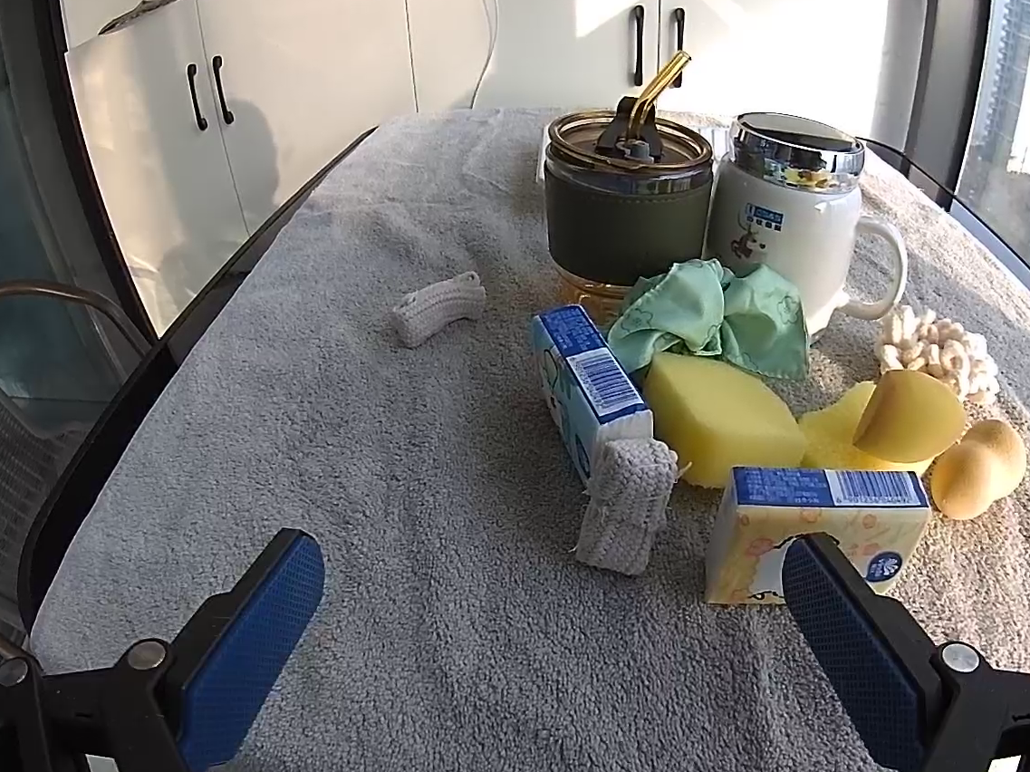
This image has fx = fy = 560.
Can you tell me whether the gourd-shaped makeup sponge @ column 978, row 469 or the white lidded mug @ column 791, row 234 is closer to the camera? the gourd-shaped makeup sponge
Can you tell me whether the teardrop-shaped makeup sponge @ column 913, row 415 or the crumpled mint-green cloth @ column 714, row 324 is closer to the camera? the teardrop-shaped makeup sponge
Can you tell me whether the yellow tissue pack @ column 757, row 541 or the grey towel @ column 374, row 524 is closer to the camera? the yellow tissue pack
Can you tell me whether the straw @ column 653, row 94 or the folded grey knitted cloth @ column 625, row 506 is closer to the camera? the folded grey knitted cloth
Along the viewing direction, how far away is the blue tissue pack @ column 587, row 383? around 8.3 in
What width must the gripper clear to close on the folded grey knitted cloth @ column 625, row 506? around 1.1 in
